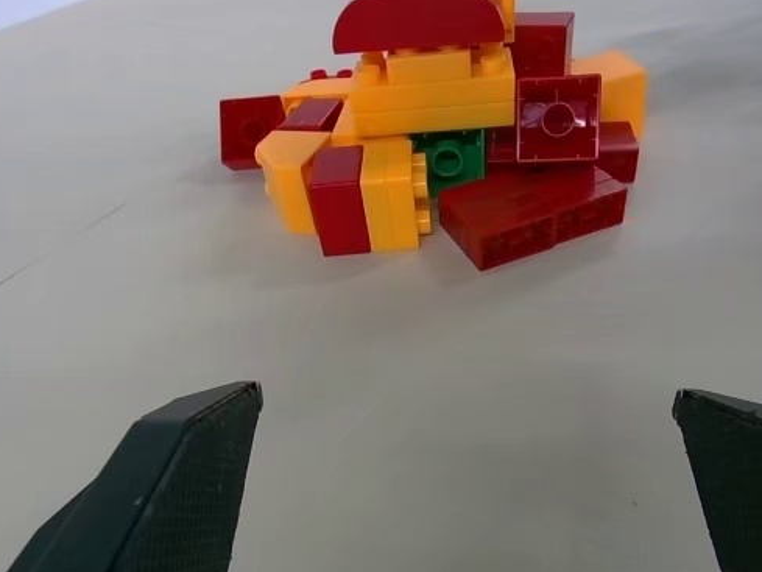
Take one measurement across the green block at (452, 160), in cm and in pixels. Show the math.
Physical size ≈ 2.1 cm
Edges: (429, 165), (484, 154)
Size in pixels = sqrt((484 - 429)^2 + (165 - 154)^2) = 56 px
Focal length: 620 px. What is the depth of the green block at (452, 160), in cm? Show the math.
Depth = focal length * physical size / size in pixels = 620 * 2.1 / 56 = 23.2 cm
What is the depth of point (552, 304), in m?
0.21
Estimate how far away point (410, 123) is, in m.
0.23
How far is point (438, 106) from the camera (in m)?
0.22
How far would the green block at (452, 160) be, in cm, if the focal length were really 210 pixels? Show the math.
Depth = focal length * physical size / size in pixels = 210 * 2.1 / 56 = 7.9 cm
